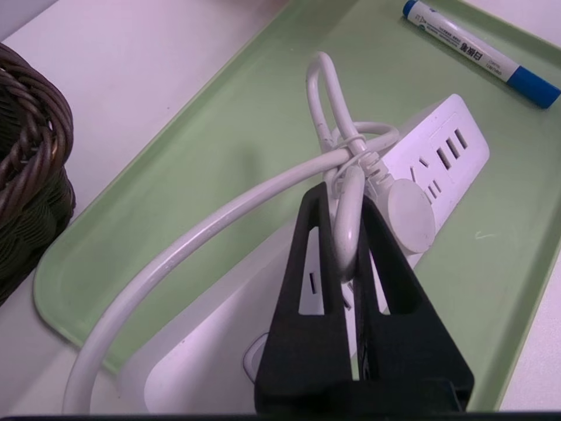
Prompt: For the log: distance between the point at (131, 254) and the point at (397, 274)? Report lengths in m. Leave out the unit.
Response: 0.181

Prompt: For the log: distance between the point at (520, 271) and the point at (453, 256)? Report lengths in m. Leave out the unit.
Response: 0.045

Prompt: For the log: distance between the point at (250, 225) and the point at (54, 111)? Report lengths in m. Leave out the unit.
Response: 0.125

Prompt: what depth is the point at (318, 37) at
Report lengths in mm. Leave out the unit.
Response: 315

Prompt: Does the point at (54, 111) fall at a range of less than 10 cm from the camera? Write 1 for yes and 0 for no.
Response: 0

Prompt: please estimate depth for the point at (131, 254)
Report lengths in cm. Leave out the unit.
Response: 24.5

